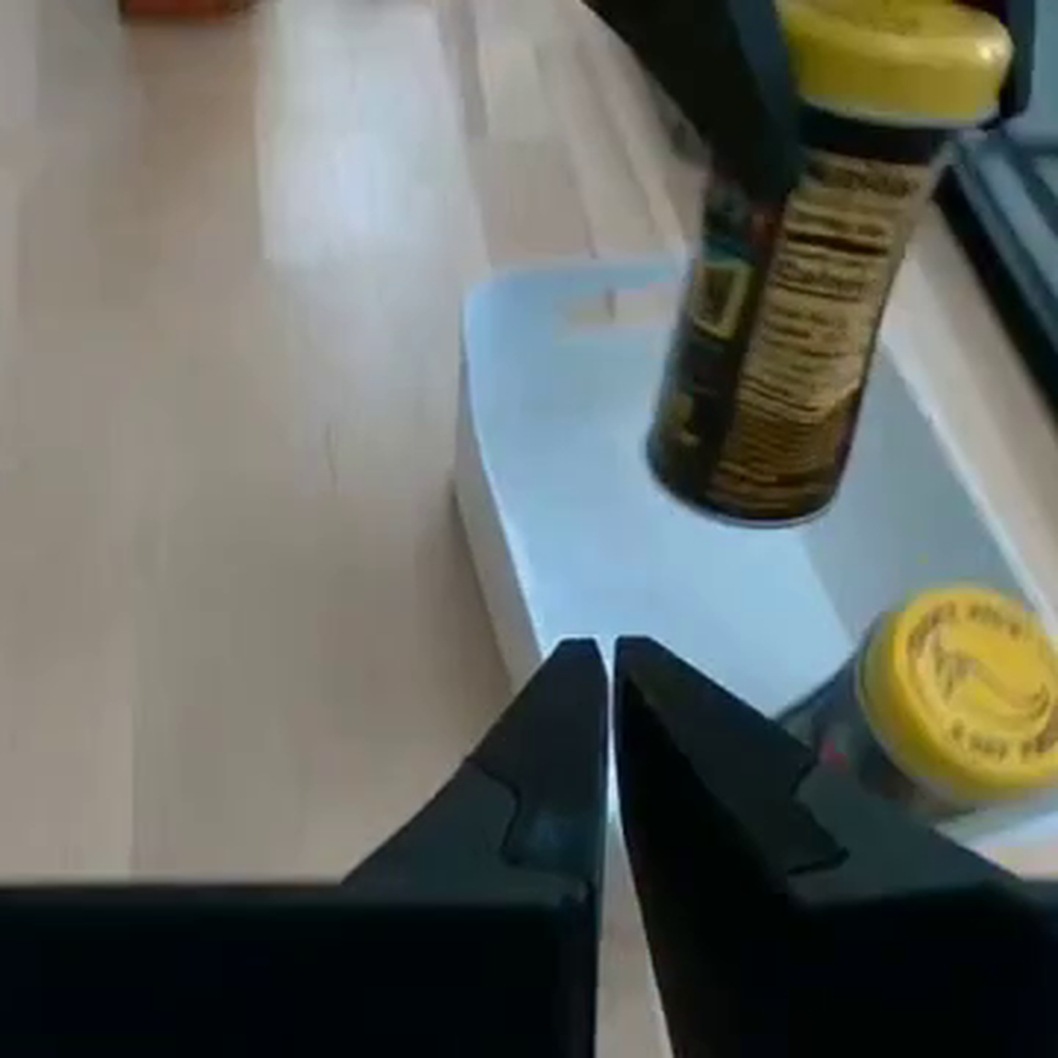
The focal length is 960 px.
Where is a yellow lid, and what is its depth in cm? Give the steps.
Location: (971, 692)
Edge pixels: (910, 600), (1030, 792)
Size in pixels = sqrt((1030 - 910)^2 + (792 - 600)^2) = 226 px
Real size ≈ 4.7 cm
Distance = focal length * real size / size in pixels = 960 * 4.7 / 226 = 20.0 cm
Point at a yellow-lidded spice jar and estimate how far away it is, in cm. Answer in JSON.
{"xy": [900, 63], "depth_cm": 15.5}
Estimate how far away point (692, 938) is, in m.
0.079
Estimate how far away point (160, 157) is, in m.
0.407
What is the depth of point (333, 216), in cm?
40.6
